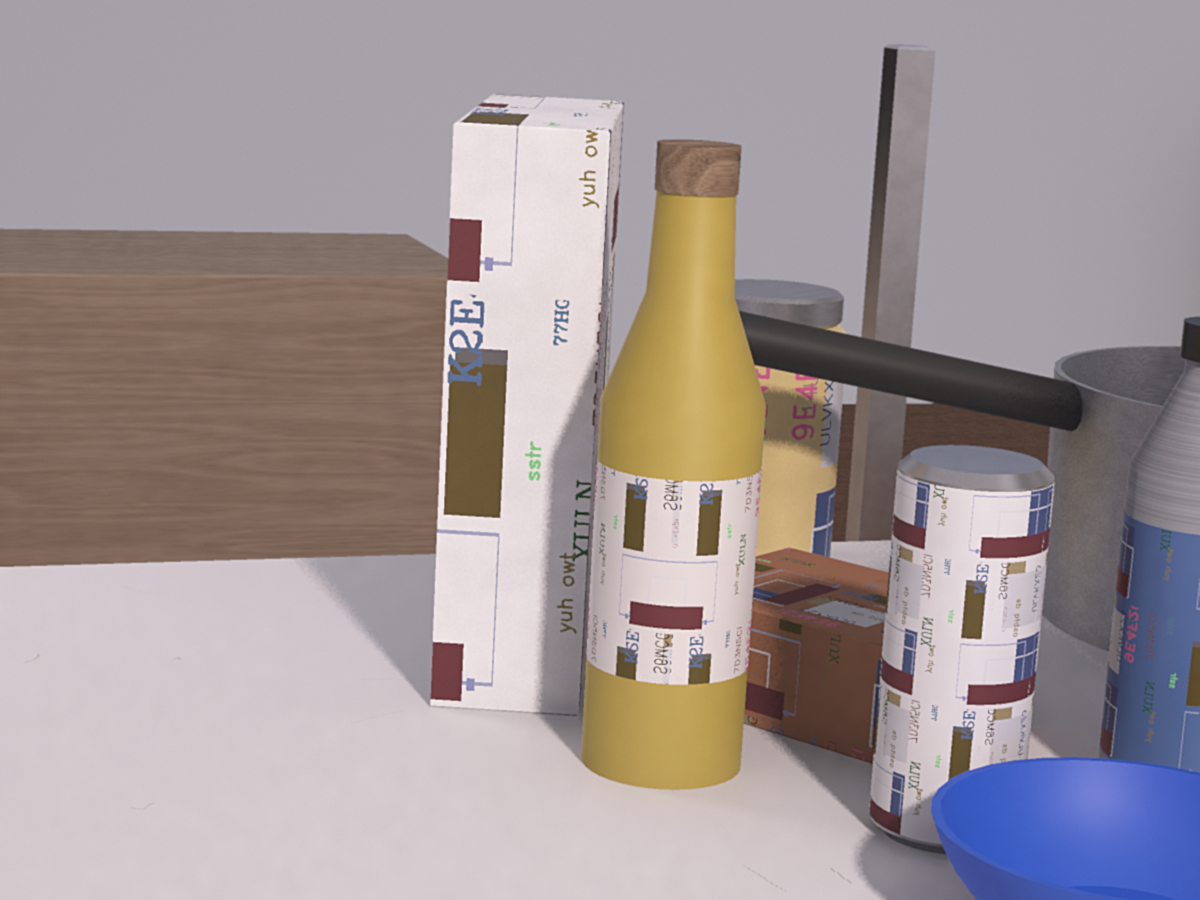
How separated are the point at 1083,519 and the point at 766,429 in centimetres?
15.6

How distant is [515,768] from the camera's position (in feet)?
2.872

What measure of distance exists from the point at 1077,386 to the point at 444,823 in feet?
1.315

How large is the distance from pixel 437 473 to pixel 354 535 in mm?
159

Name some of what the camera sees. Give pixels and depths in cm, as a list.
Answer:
- bottle [677,500]: 83.9 cm
- can [957,626]: 79.4 cm

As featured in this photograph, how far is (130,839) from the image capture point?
31.06 inches

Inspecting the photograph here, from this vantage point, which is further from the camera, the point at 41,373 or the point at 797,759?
the point at 41,373

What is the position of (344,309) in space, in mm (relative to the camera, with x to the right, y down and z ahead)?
(-382, -210, 3557)

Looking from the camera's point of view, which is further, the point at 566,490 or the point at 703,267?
the point at 566,490

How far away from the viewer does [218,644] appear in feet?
3.293

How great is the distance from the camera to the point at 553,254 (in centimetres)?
89.8

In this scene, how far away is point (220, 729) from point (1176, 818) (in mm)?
353

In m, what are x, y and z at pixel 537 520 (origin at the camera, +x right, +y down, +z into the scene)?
(-0.024, 0.027, 0.920)

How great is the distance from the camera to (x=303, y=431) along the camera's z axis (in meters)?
3.579

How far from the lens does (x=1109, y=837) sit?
795 mm

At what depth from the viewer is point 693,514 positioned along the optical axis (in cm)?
84.0

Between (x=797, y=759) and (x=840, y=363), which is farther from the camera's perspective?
(x=840, y=363)

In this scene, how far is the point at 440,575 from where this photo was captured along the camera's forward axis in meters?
0.927
